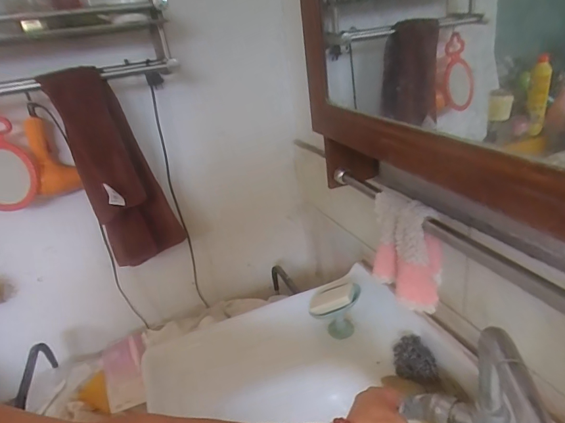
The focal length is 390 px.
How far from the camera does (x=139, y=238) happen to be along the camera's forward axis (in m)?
0.829

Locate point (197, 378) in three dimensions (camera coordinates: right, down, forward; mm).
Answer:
(-151, 296, 700)

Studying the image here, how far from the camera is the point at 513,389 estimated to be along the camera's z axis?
31.7 cm

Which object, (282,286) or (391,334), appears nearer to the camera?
(391,334)

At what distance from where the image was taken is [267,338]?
0.736 meters

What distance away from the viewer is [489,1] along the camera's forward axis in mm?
1021

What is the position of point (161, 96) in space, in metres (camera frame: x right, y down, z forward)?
(-0.273, -0.258, 0.887)

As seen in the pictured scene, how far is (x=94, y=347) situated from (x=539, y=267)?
1018 mm

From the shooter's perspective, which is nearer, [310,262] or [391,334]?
[391,334]

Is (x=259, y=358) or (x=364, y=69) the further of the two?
(x=364, y=69)

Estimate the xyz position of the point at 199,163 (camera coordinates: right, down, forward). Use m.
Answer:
(-0.222, -0.129, 1.050)

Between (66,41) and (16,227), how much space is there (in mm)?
414

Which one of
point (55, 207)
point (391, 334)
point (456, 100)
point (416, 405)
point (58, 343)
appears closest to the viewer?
point (416, 405)

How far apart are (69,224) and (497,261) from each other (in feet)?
2.727

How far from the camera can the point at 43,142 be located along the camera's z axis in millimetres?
795

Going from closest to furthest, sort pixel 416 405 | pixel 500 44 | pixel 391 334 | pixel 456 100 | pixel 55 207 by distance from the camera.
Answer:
pixel 416 405 < pixel 391 334 < pixel 55 207 < pixel 456 100 < pixel 500 44

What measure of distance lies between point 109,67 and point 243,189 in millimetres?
441

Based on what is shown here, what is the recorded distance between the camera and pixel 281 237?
3.562 ft

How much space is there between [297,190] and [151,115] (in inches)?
15.93

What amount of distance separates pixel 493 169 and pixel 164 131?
857mm

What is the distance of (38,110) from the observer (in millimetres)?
779

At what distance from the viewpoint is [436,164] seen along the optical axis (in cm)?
38.2

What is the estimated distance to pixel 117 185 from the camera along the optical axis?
2.412 feet
